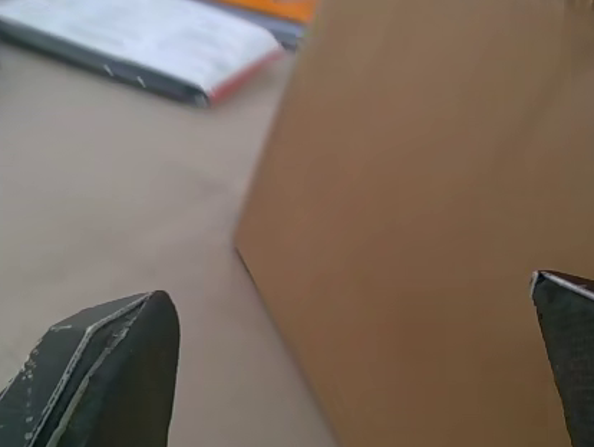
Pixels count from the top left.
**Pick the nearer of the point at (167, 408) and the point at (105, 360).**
the point at (105, 360)

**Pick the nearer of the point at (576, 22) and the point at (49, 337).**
the point at (49, 337)

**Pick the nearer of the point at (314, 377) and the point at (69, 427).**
the point at (69, 427)

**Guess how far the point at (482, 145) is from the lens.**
14 cm

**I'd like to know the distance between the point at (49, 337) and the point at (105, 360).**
1 cm

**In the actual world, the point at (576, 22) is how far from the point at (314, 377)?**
14 cm

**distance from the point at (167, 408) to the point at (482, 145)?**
10 cm

